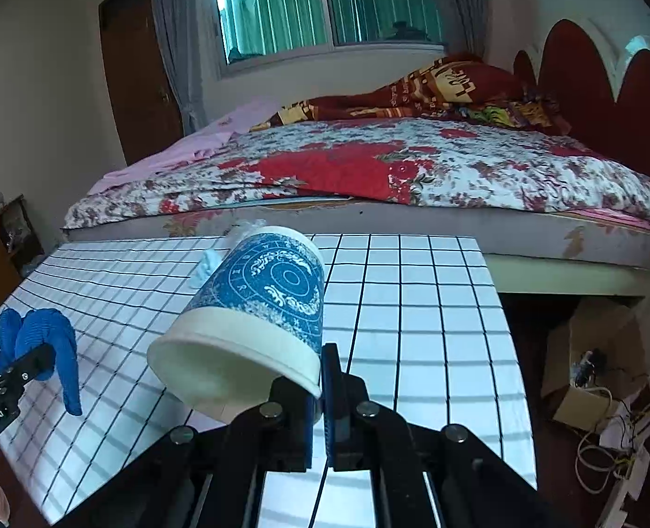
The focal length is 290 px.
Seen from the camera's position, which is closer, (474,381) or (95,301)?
(474,381)

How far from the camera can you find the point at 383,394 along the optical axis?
223 millimetres

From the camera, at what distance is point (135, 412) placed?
0.221 metres

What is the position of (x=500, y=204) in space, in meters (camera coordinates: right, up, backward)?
(0.299, 0.104, -0.416)

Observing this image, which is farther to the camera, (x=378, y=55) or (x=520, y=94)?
(x=378, y=55)

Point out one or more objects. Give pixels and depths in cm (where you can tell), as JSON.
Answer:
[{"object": "cardboard box", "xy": [591, 358]}, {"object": "blue patterned paper cup", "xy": [259, 310], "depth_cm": 9.9}]

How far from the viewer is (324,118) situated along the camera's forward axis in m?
1.139

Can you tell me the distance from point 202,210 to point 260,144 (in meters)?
0.331

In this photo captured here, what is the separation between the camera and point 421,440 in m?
0.069

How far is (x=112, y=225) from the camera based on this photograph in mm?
632

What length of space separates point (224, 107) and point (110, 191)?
4.701ft

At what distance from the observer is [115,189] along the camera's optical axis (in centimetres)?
69.3

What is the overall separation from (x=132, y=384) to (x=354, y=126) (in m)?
0.911

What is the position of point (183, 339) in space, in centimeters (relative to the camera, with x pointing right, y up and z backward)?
(-4.6, -2.4, -8.3)

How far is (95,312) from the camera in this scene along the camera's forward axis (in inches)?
14.41

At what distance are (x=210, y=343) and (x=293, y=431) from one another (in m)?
0.037

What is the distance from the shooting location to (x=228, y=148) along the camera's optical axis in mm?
844

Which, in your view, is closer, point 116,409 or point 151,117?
point 116,409
